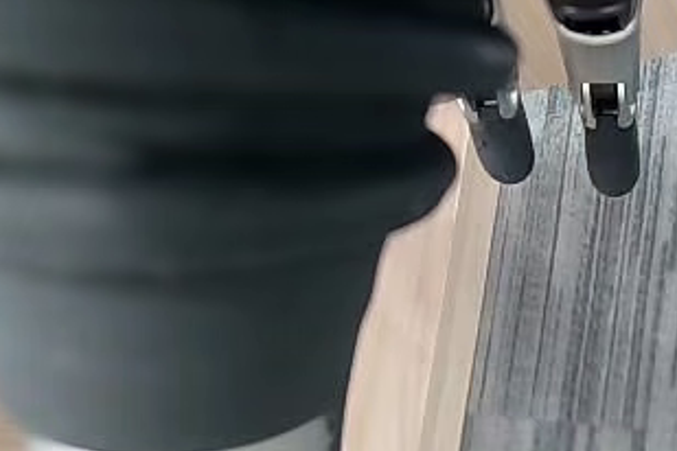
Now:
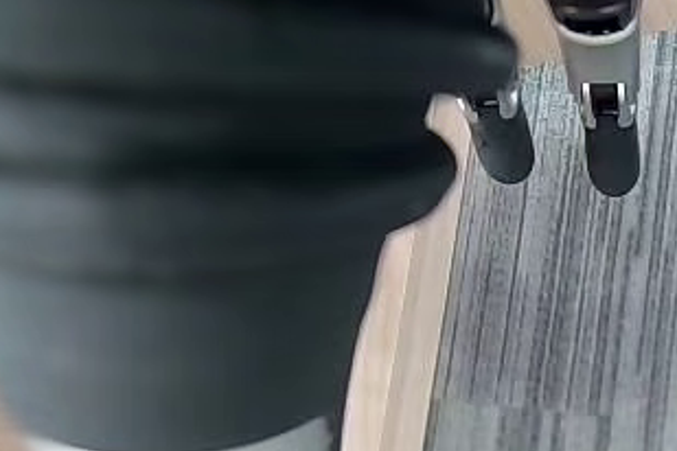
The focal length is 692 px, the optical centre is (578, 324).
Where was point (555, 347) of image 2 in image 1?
[589, 360]
